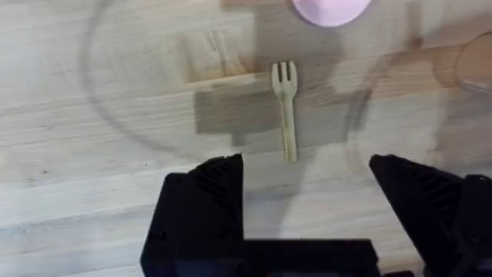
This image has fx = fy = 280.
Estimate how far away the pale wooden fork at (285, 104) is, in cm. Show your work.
Real size ≈ 11.2 cm
Edge pixels: (282, 61), (291, 162)
Size in pixels = √((291 − 282)² + (162 − 61)²) = 101 px
Distance from the camera = focal length × real size ÷ size in pixels = 280 × 11.2 ÷ 101 = 31.0 cm
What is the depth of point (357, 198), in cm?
35.1
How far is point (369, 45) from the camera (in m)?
0.280
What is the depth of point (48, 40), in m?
0.257
